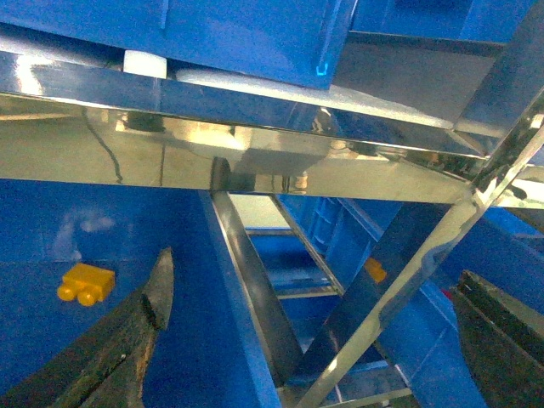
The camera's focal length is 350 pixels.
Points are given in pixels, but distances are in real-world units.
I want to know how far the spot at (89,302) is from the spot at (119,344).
Approximately 0.509 metres.
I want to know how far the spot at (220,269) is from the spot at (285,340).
Approximately 0.192 metres.
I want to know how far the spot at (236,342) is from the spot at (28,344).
Approximately 0.317 metres.
